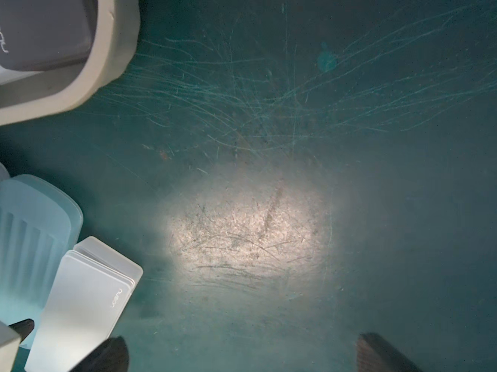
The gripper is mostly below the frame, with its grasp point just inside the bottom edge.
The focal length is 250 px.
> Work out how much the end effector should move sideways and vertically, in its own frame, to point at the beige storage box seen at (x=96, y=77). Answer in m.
0.078 metres left; 0.090 metres up
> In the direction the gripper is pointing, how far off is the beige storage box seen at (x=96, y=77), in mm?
92 millimetres
